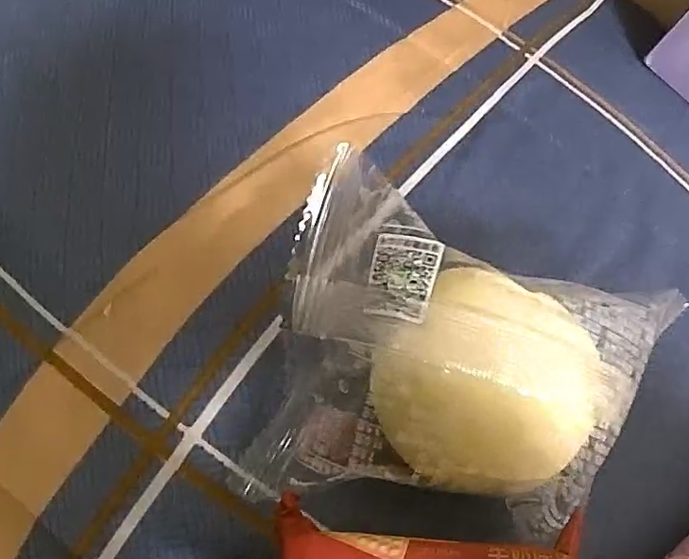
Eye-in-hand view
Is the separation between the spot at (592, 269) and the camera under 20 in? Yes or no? Yes.
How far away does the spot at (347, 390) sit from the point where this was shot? Approx. 5.3 in.
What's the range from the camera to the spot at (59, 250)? Approx. 6.1 in.
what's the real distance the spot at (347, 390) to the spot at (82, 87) Approx. 5.8 in.
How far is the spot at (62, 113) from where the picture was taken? Approx. 7.1 in.
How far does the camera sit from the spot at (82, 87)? Approx. 7.4 in.
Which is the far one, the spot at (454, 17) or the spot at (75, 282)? The spot at (454, 17).
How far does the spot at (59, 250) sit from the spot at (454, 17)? Approx. 7.9 in.
